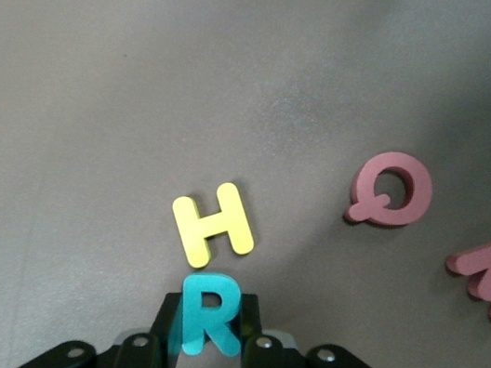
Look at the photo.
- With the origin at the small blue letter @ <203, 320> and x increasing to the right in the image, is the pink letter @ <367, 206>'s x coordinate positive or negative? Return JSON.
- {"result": "positive"}
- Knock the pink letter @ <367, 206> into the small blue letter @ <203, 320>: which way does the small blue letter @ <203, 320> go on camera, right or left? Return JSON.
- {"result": "left"}
